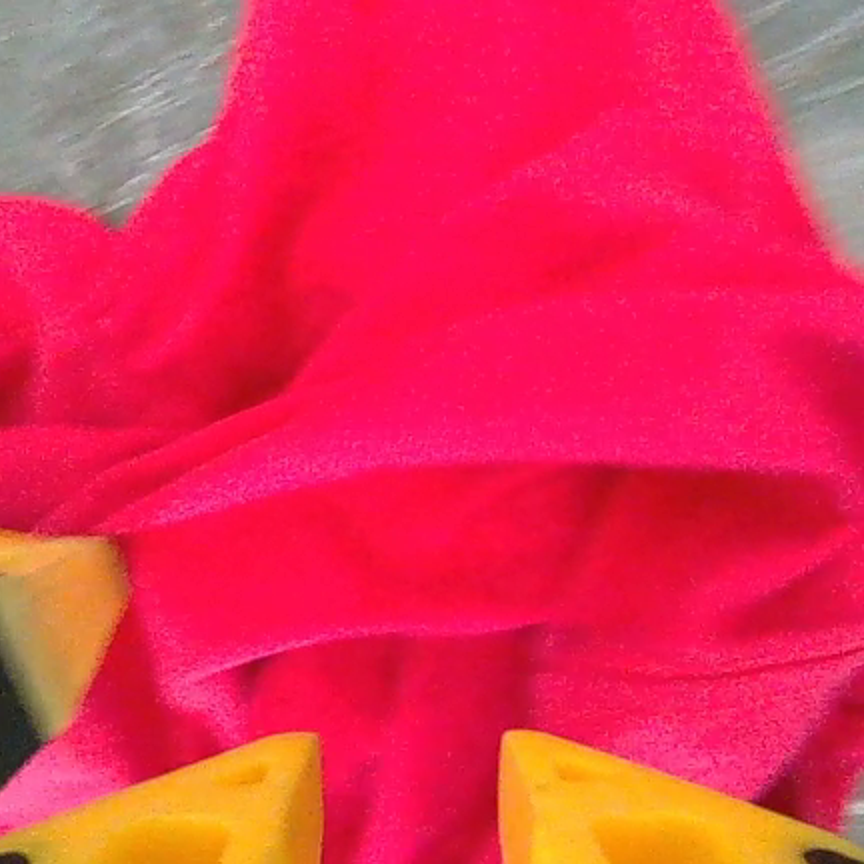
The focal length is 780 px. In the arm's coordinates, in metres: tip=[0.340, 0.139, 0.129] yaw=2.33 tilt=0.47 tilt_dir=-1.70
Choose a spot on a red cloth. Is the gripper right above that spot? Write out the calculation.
Red cloth: at (483, 405)
Where the gripper would land: (516, 613)
Gap right in the picture ~ -0.005 m
Gap up in the picture ~ 0.043 m
Picture right, in the arm's axes = (cos(yaw), sin(yaw)) = (cos(2.33), sin(2.33)) = (-0.688, 0.725)
Picture up, in the arm's axes = (-sin(yaw), cos(yaw)) = (-0.725, -0.688)
Move = gap right * picture right + gap up * picture up = -0.005 * (-0.688, 0.725) + 0.043 * (-0.725, -0.688) = (-0.028, -0.033) m
Target = tip + move = (0.340, 0.139) + (-0.028, -0.033) = (0.312, 0.106) m
Length of the move = sqrt((-0.028)**2 + (-0.033)**2) = 0.043 m
Lined up (within 0.02 m)? 0.043 >= 0.02, so no
